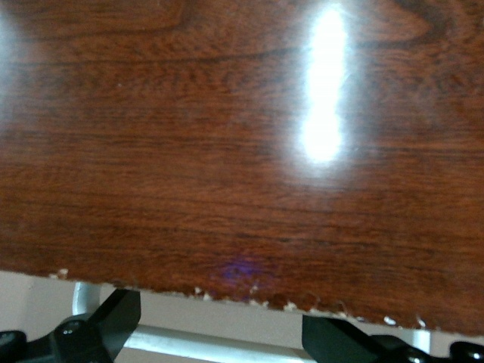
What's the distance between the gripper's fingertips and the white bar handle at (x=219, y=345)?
2.8 cm

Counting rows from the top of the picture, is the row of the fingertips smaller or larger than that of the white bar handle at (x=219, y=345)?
smaller

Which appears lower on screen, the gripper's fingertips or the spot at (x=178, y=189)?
the gripper's fingertips

